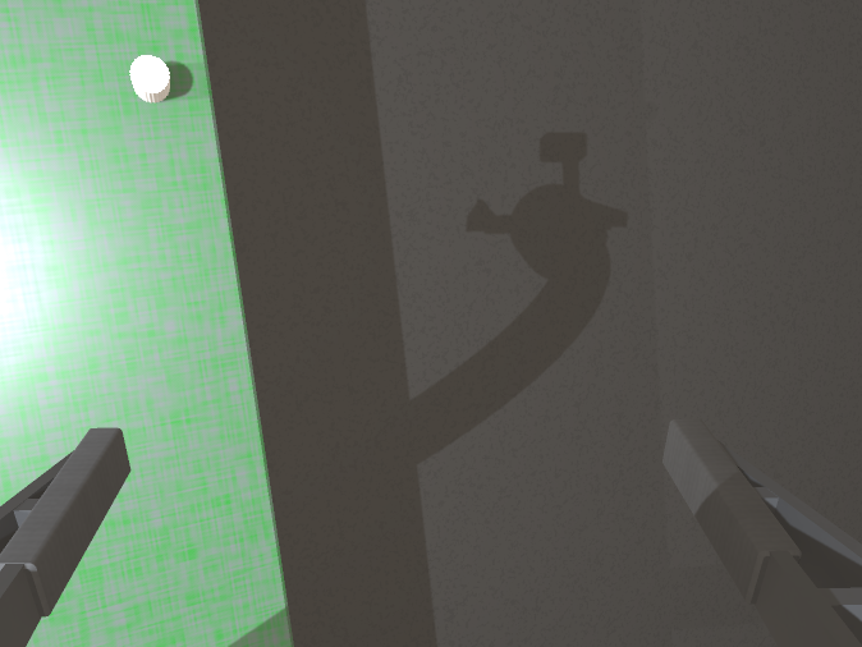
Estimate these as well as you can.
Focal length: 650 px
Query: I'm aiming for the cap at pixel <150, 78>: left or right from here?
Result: left
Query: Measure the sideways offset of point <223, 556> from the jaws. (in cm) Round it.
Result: left by 11 cm
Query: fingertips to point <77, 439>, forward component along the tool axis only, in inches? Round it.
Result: approx. 9 in
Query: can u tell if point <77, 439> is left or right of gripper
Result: left
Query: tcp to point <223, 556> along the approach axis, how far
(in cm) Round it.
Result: approx. 23 cm
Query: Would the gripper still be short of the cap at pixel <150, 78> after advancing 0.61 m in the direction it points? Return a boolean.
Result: false
